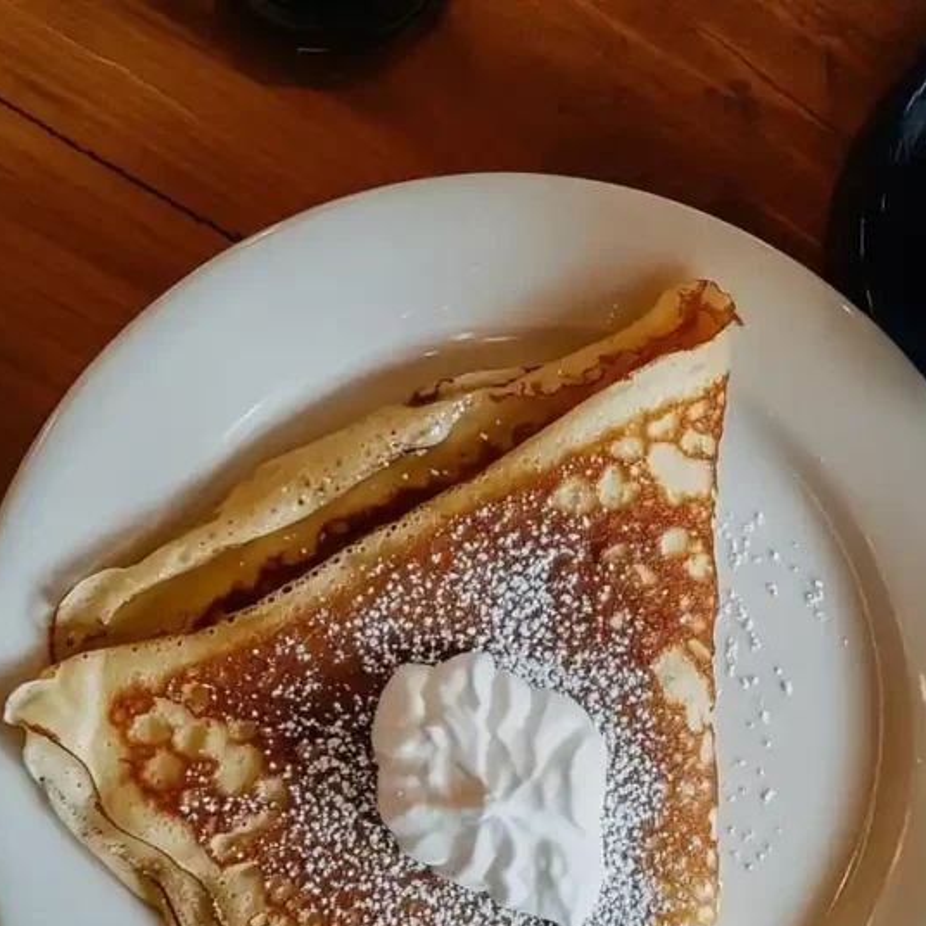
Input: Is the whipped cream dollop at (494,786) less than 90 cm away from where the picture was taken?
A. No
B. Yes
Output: B
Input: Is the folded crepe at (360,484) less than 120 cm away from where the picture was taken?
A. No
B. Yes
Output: B
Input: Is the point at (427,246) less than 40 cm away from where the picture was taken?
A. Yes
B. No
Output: B
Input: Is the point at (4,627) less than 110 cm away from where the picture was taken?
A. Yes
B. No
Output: A
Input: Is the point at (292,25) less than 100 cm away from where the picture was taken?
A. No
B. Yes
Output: B
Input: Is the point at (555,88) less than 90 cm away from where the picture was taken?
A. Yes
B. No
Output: A
